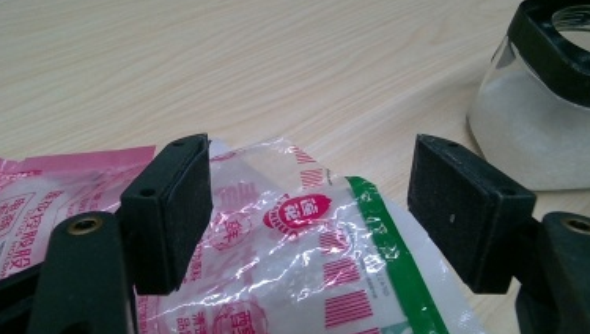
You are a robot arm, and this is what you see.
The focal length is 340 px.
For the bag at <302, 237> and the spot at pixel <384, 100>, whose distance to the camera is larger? The spot at pixel <384, 100>
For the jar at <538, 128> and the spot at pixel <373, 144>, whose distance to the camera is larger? The spot at pixel <373, 144>
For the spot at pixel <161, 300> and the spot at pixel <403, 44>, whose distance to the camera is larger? The spot at pixel <403, 44>
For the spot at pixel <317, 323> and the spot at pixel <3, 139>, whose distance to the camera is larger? The spot at pixel <3, 139>
